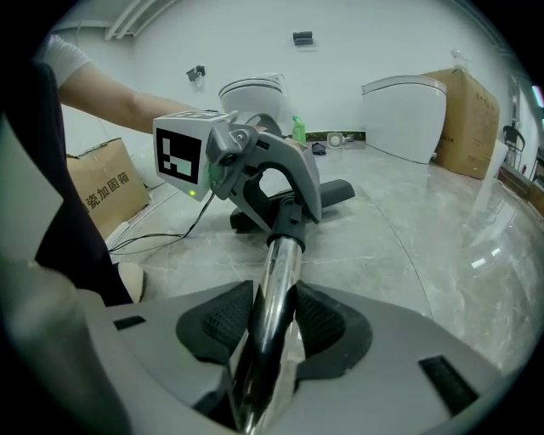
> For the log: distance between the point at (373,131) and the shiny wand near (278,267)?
1185 mm
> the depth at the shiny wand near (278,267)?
101 mm
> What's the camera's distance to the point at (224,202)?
400 mm
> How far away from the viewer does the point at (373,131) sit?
714 mm
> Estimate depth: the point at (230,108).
506 mm
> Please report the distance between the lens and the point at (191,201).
470 mm
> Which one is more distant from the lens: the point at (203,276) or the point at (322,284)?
the point at (203,276)
